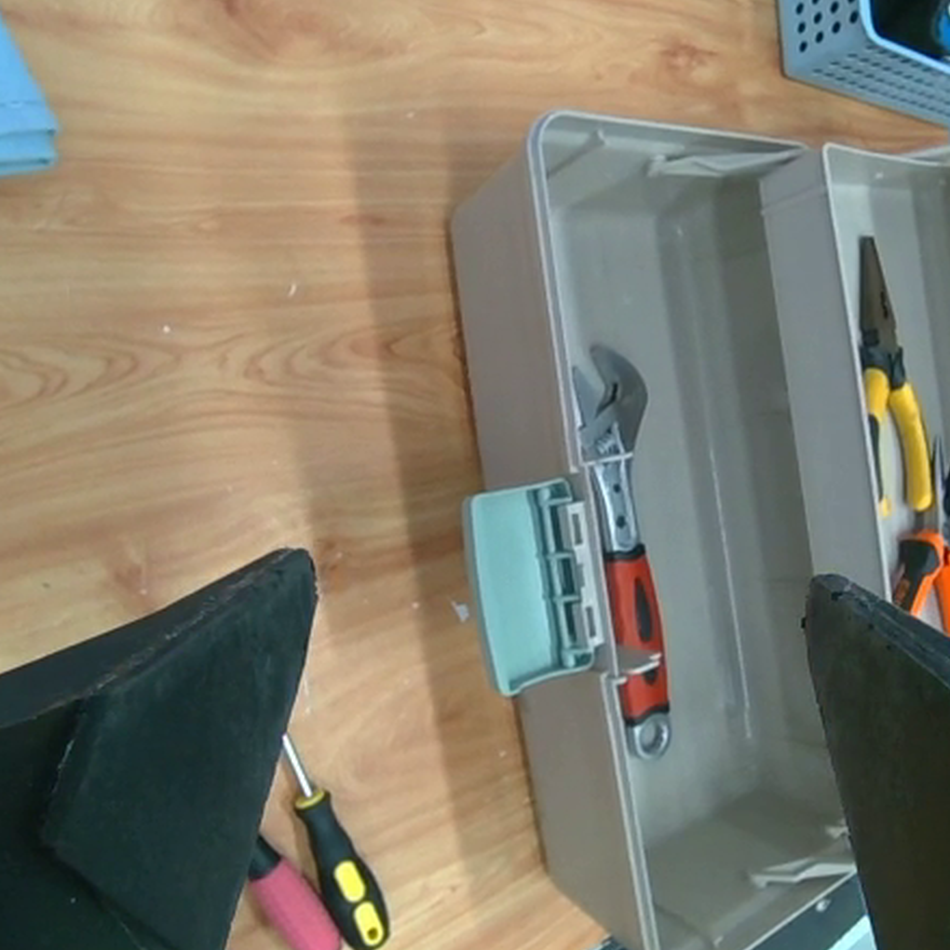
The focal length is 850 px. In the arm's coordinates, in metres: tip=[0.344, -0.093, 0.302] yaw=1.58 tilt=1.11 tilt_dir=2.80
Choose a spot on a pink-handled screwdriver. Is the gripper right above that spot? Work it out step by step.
Pink-handled screwdriver: pixel (283, 894)
Going straight down, the gripper lands at: (195, 569)
Gap right in the picture: about 0.047 m
Gap up in the picture: about -0.146 m
Picture right, in the arm's axes = (cos(yaw), sin(yaw)) = (cos(1.58), sin(1.58)) = (-0.009, 1.000)
Picture up, in the arm's axes = (-sin(yaw), cos(yaw)) = (-1.000, -0.009)
Move = gap right * picture right + gap up * picture up = 0.047 * (-0.009, 1.000) + (-0.146) * (-1.000, -0.009) = (0.146, 0.048) m
New position = tip + move = (0.344, -0.093) + (0.146, 0.048) = (0.490, -0.045) m
Distance to move = sqrt(0.146^2 + 0.048^2) = 0.154 m
Lined up (within 0.02 m)? 0.154 >= 0.02, so no
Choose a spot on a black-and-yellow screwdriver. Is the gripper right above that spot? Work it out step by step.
Black-and-yellow screwdriver: pixel (353, 894)
Going straight down, the gripper lands at: (195, 569)
Gap right in the picture: about 0.079 m
Gap up in the picture: about -0.152 m
Picture right, in the arm's axes = (cos(yaw), sin(yaw)) = (cos(1.58), sin(1.58)) = (-0.009, 1.000)
Picture up, in the arm's axes = (-sin(yaw), cos(yaw)) = (-1.000, -0.009)
Move = gap right * picture right + gap up * picture up = 0.079 * (-0.009, 1.000) + (-0.152) * (-1.000, -0.009) = (0.151, 0.080) m
New position = tip + move = (0.344, -0.093) + (0.151, 0.080) = (0.495, -0.013) m
Distance to move = sqrt(0.151^2 + 0.080^2) = 0.171 m
Lined up (within 0.02 m)? 0.171 >= 0.02, so no
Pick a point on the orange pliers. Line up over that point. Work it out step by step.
Orange pliers: pixel (931, 560)
Going straight down, the gripper lands at: (195, 569)
Gap right in the picture: about 0.367 m
Gap up in the picture: about 0.017 m
Picture right, in the arm's axes = (cos(yaw), sin(yaw)) = (cos(1.58), sin(1.58)) = (-0.009, 1.000)
Picture up, in the arm's axes = (-sin(yaw), cos(yaw)) = (-1.000, -0.009)
Move = gap right * picture right + gap up * picture up = 0.367 * (-0.009, 1.000) + 0.017 * (-1.000, -0.009) = (-0.020, 0.367) m
New position = tip + move = (0.344, -0.093) + (-0.020, 0.367) = (0.324, 0.274) m
Distance to move = sqrt((-0.020)^2 + 0.367^2) = 0.368 m
Lined up to begin with (within 0.02 m)? 0.368 >= 0.02, so no
